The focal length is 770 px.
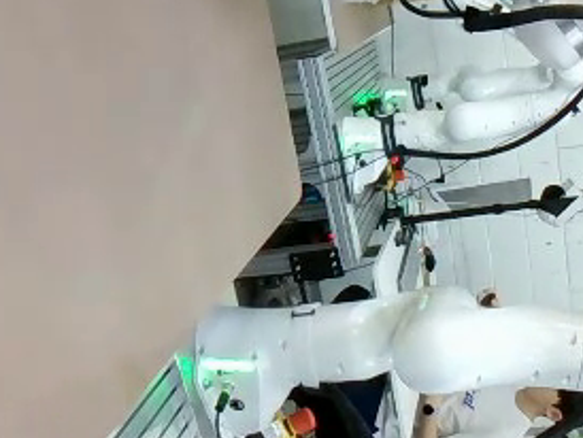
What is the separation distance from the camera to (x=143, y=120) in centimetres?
71.3

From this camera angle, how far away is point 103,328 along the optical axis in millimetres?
607

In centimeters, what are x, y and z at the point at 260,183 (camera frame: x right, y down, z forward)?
(-4.1, -4.6, 101.2)

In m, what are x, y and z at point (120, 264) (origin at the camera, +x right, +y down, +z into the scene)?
(-0.146, 0.038, 0.646)

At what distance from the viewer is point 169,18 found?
0.78 m

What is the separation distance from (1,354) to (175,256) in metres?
0.28

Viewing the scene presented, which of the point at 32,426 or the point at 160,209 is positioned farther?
the point at 160,209

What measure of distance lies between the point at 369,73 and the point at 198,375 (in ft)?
5.69

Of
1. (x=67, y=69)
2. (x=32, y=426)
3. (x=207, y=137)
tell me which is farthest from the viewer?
(x=207, y=137)

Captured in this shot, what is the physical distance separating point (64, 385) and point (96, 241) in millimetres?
125

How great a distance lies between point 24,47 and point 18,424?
269mm

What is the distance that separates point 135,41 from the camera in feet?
2.32

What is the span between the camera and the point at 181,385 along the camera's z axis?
1015 millimetres

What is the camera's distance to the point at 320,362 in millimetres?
1025

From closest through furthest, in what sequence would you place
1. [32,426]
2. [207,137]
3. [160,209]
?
[32,426], [160,209], [207,137]

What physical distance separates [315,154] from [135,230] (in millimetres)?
1416

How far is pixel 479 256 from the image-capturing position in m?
3.60

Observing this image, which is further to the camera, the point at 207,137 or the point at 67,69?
the point at 207,137

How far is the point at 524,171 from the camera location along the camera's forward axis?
337.9cm

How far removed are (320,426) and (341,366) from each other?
28.2 centimetres

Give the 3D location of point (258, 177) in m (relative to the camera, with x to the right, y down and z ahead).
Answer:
(-0.043, -0.054, 1.002)

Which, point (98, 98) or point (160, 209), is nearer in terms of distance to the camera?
point (98, 98)

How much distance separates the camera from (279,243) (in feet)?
7.30
